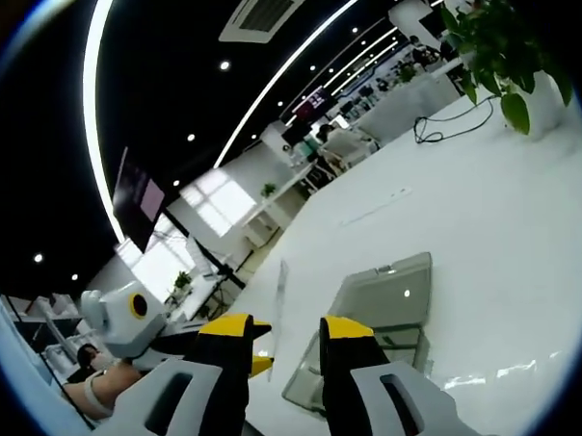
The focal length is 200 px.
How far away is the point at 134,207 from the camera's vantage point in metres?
0.83

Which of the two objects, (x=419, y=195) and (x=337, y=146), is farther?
(x=337, y=146)

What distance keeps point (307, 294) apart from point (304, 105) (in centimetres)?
262.7

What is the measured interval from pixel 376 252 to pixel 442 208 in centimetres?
16.4

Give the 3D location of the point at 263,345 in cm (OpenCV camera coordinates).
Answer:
(-6.2, 29.0, 39.8)

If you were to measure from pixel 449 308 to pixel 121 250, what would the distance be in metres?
5.28

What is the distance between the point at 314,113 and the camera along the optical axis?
8.068 ft

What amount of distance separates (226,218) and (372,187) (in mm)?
4810

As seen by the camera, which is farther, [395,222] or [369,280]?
[395,222]

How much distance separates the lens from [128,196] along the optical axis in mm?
804

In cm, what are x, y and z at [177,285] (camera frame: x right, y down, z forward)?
(-184.7, 108.9, 283.3)

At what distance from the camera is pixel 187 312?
0.85 meters

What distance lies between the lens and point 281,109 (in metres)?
5.14

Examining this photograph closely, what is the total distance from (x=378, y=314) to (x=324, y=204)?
0.77 metres

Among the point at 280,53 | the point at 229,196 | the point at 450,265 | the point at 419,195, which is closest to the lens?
the point at 450,265

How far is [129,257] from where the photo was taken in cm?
352.0

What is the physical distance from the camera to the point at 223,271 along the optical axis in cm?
101.0

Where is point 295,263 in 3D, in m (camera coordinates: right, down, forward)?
(0.015, 0.150, 0.668)

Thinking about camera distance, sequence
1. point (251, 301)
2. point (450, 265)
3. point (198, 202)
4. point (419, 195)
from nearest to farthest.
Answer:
1. point (450, 265)
2. point (419, 195)
3. point (251, 301)
4. point (198, 202)

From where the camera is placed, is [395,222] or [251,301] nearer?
[395,222]

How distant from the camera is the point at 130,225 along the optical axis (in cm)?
92.1

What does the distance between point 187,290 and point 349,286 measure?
10.137ft

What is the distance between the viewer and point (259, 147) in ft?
19.11
